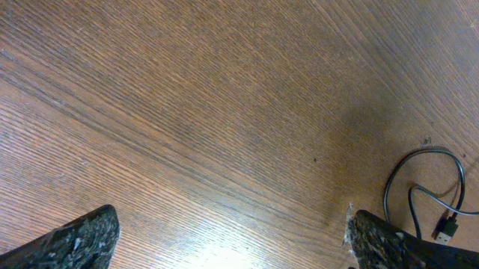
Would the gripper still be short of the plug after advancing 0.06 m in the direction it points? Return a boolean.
true
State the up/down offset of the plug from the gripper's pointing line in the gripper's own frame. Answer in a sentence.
Seen from the wrist camera, the plug sits off the gripper axis vertically, at 0.155 m down.
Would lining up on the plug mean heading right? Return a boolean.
true
